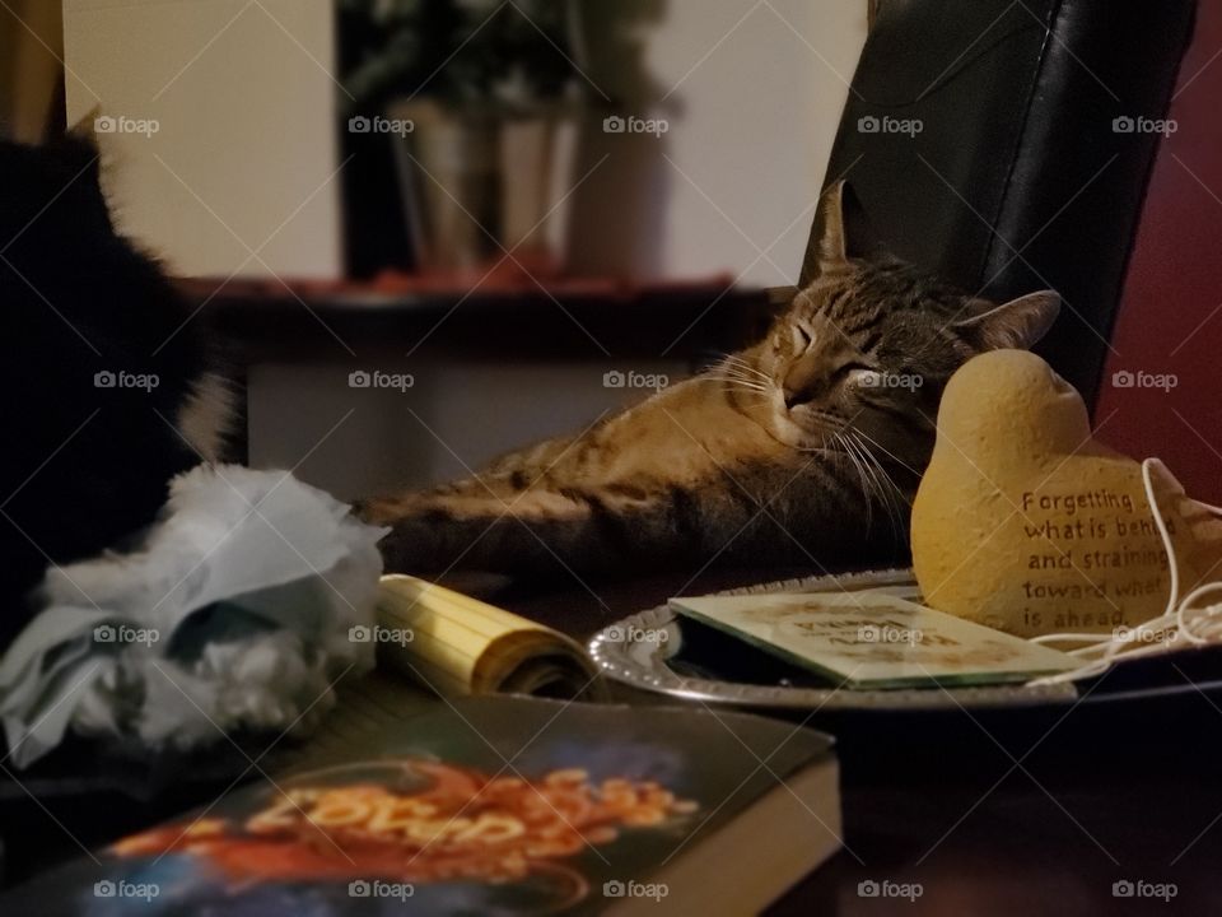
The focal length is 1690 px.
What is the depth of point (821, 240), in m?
0.968
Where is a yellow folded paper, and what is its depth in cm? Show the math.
Position in the image: (474, 645)
Opposite edges: (379, 614), (591, 680)
Apparent size = √((591 - 379)² + (680 - 614)²) = 222 px
Actual size ≈ 7.9 cm
Depth = focal length × actual size / apparent size = 1690 × 7.9 / 222 = 60.1 cm
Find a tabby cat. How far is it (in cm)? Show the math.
Position in the image: (738, 443)
Opposite edges: (387, 566), (1059, 306)
Apparent size = √((1059 - 387)² + (566 - 306)²) = 721 px
Actual size ≈ 38.1 cm
Depth = focal length × actual size / apparent size = 1690 × 38.1 / 721 = 89.3 cm
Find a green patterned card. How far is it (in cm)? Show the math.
Position in the image: (873, 641)
Opposite edges: (671, 603), (1076, 668)
Apparent size = √((1076 - 671)² + (668 - 603)²) = 410 px
Actual size ≈ 14.5 cm
Depth = focal length × actual size / apparent size = 1690 × 14.5 / 410 = 59.8 cm
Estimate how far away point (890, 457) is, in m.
0.887
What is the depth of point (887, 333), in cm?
90.6
